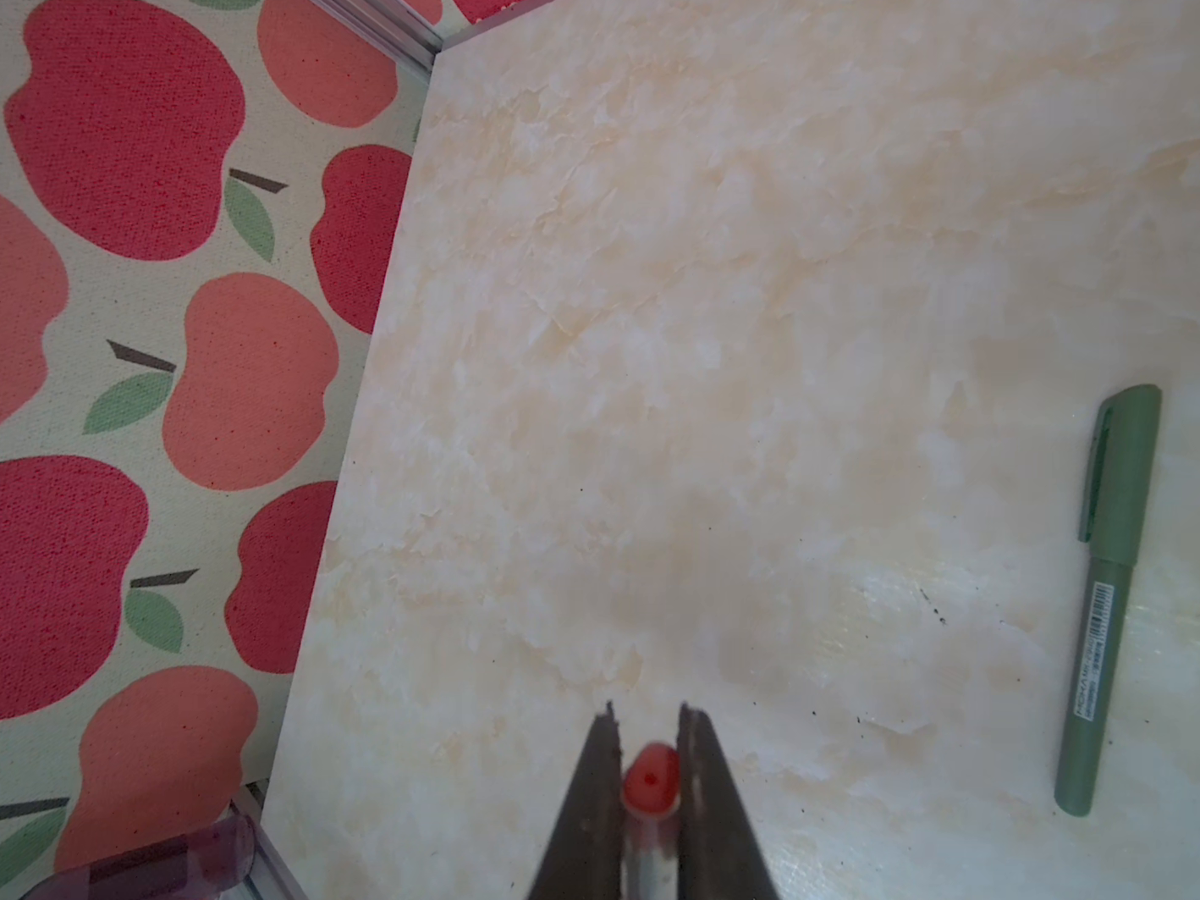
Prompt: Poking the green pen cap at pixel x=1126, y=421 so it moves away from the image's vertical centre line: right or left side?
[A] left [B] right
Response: A

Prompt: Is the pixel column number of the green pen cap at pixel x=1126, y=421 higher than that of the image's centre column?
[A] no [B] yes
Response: B

